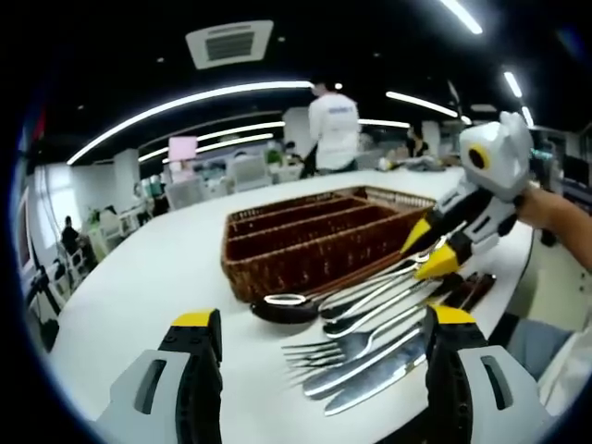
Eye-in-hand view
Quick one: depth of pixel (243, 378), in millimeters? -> Depth: 108 millimeters.
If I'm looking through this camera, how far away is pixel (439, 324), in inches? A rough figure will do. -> Maybe 3 inches.
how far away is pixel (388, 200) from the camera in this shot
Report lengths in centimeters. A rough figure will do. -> The camera is 42 centimeters from pixel (388, 200).
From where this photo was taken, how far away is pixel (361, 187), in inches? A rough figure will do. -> Looks like 20 inches.
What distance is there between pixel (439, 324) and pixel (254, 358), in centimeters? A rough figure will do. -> It comes to 14 centimeters.
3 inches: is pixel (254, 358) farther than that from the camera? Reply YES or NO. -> YES
